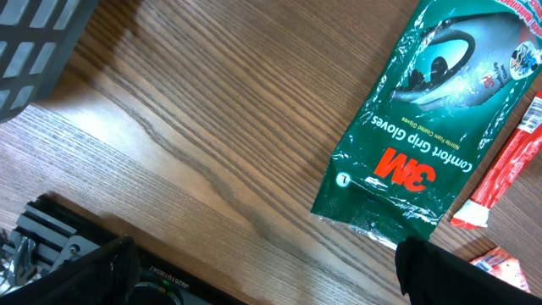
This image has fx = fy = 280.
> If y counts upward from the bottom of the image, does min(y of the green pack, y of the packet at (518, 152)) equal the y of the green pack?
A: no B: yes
A
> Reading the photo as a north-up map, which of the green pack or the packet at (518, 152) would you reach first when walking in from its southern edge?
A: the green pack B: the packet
B
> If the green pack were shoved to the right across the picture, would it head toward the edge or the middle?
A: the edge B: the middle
A
